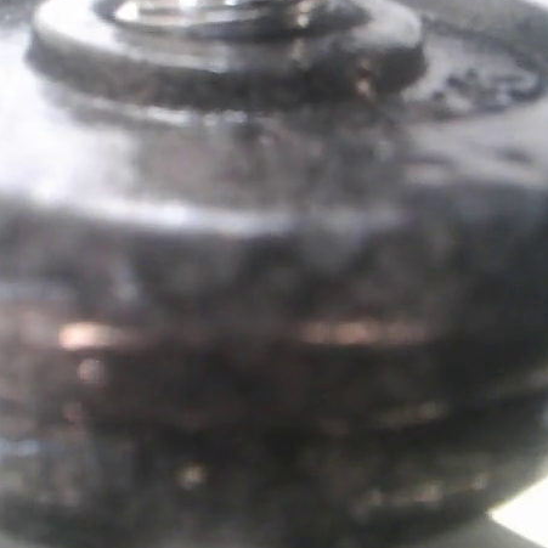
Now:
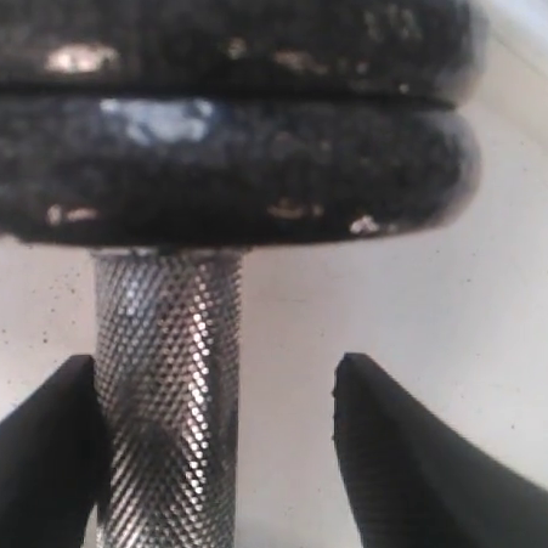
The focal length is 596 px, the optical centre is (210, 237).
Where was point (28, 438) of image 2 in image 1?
on the gripper
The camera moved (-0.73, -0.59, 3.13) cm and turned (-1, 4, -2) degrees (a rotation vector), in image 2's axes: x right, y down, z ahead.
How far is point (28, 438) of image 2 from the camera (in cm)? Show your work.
Same point in image 1: it moves with the camera, so can't triangulate
Estimated depth ≈ 8.5 cm
